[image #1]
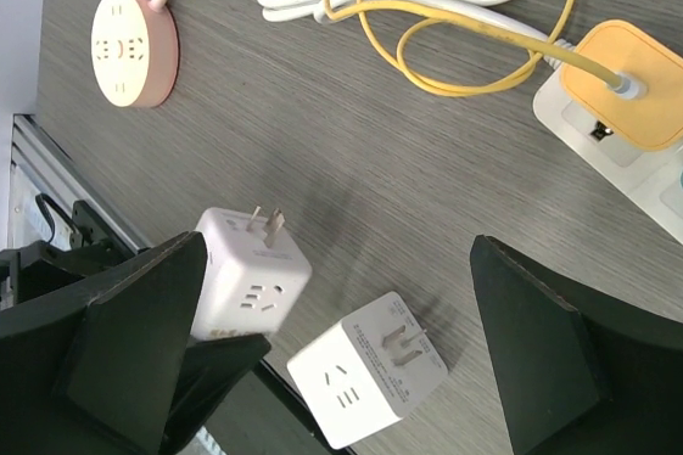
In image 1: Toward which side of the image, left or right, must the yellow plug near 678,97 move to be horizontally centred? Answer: Left
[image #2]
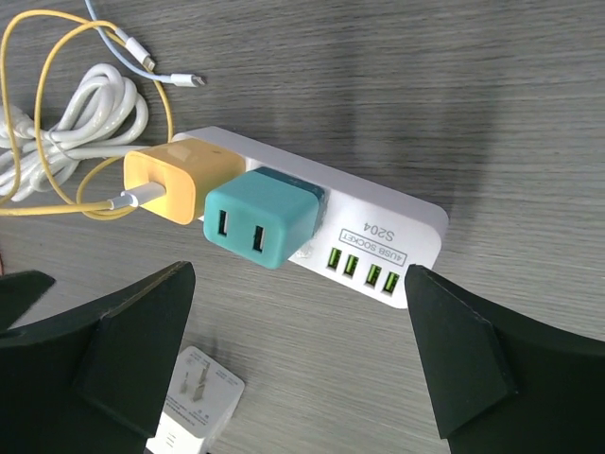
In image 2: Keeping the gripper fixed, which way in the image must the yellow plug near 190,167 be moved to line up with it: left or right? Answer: Right
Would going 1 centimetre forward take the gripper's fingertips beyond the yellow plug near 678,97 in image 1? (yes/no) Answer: No
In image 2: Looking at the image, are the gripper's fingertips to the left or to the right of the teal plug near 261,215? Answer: Right
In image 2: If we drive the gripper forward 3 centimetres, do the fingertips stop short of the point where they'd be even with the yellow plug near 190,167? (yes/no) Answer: Yes
